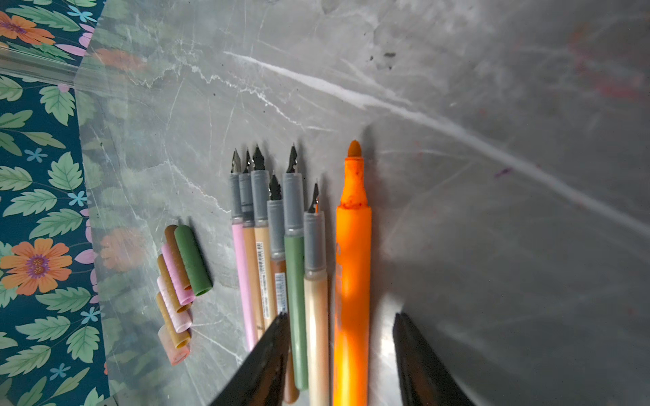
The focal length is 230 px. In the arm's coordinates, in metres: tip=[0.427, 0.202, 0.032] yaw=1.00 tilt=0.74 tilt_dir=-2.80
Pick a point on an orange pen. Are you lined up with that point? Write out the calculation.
Orange pen: at (353, 267)
Where the gripper would land if lowered straight down: (341, 321)
Gap right in the picture ≈ 0.005 m
Gap up in the picture ≈ 0.023 m
Picture right, in the arm's axes = (cos(yaw), sin(yaw)) = (cos(1.00), sin(1.00)) = (0.540, 0.841)
Picture up, in the arm's axes = (-sin(yaw), cos(yaw)) = (-0.841, 0.540)
Move = gap right * picture right + gap up * picture up = 0.005 * (0.540, 0.841) + 0.023 * (-0.841, 0.540) = (-0.017, 0.017) m
New position = tip + move = (0.427, 0.202) + (-0.017, 0.017) = (0.410, 0.219) m
Distance to move = sqrt((-0.017)^2 + 0.017^2) = 0.024 m
Lined up (within 0.02 m)? 0.024 >= 0.02, so no
